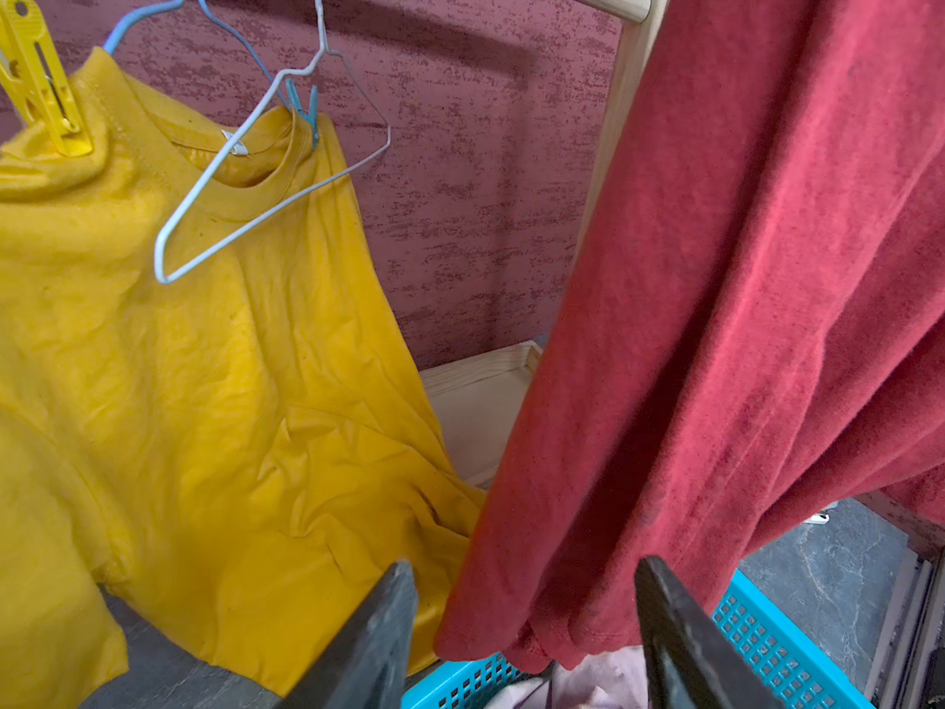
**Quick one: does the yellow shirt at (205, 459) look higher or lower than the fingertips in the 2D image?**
Higher.

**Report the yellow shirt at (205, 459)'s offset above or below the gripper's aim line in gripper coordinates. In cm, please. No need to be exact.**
12 centimeters down.

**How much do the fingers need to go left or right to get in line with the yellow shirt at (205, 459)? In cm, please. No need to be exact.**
25 centimeters left.

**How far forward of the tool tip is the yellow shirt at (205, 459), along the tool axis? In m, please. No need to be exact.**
~0.18 meters.

